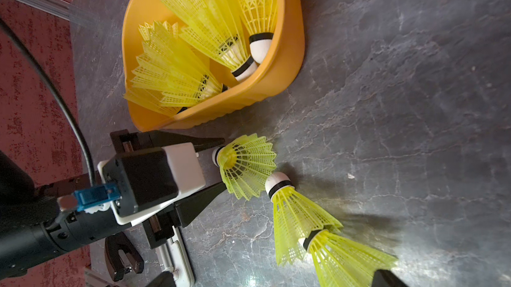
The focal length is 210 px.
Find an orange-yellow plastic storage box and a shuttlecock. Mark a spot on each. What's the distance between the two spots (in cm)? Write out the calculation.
Orange-yellow plastic storage box: at (275, 73), depth ≈ 17.3 cm
Shuttlecock: at (245, 159), depth ≈ 23.1 cm
Offset across the image ≈ 7.3 cm
Depth offset = 23.1 - 17.3 = 5.8 cm
Total distance = sqrt(offset across the image^2 + depth offset^2) = sqrt(7.3^2 + 5.8^2) = 9.3 cm
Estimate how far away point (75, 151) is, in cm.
62.8
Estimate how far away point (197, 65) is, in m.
0.21
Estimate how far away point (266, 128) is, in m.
0.24
